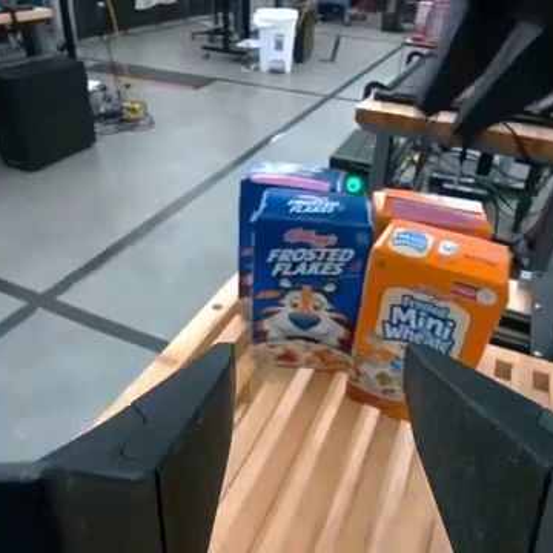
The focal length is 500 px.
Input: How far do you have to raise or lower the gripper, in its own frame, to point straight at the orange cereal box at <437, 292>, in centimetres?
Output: down: 4.4 centimetres
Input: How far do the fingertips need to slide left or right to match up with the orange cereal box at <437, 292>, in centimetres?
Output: right: 7.5 centimetres
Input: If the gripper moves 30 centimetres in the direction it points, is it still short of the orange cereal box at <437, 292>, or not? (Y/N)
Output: N
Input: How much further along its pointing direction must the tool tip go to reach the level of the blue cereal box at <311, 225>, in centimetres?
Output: 20.3 centimetres
